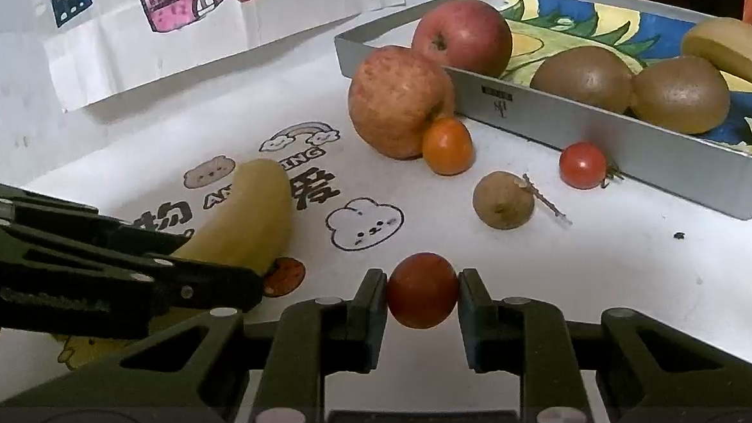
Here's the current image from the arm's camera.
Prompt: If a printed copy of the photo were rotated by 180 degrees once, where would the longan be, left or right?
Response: Left.

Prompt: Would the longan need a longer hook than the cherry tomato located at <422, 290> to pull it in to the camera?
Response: Yes.

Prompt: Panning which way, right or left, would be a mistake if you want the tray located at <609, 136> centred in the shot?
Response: Left.

